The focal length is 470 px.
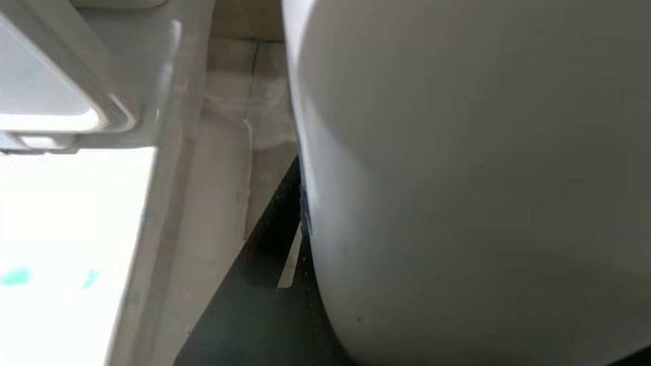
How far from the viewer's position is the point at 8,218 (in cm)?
30.6

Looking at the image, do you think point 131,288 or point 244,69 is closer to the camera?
point 131,288

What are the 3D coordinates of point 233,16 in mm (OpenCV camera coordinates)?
(-141, -260, 744)

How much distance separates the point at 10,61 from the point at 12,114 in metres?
0.051

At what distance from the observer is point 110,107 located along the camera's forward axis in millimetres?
266

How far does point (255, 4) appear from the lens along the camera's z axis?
71.4cm

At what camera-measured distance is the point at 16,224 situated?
1.002 feet

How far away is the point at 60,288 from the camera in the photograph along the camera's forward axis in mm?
295

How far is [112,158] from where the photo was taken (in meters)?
0.308

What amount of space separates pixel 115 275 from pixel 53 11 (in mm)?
151

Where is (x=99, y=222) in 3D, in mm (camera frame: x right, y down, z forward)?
(-137, 24, 302)

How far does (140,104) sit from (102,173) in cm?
5.1

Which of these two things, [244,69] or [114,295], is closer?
[114,295]

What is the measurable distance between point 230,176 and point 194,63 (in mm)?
345

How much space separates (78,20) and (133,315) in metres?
0.172

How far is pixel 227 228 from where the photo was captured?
0.671 m

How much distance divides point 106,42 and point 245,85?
1.672 ft

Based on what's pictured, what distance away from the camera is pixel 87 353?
285 millimetres

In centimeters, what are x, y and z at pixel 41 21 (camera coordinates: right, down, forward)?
(-12.1, -6.9, 21.2)

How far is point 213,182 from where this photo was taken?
62.1 centimetres
